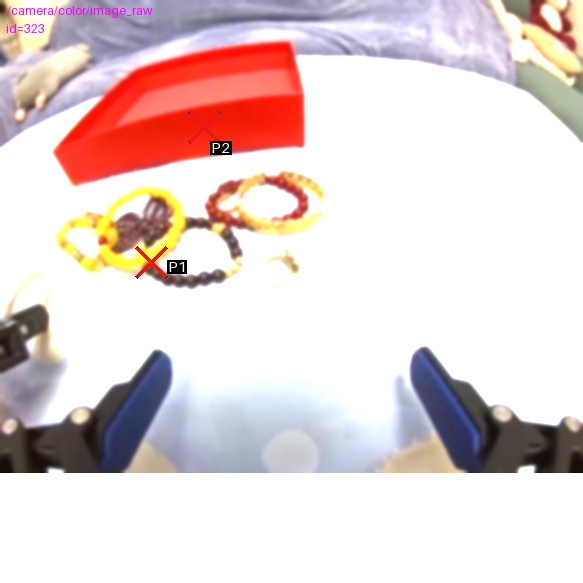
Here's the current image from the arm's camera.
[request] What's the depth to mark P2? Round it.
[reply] 22cm.
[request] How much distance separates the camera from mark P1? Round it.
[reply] 16cm.
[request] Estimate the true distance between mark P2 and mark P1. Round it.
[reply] 12cm.
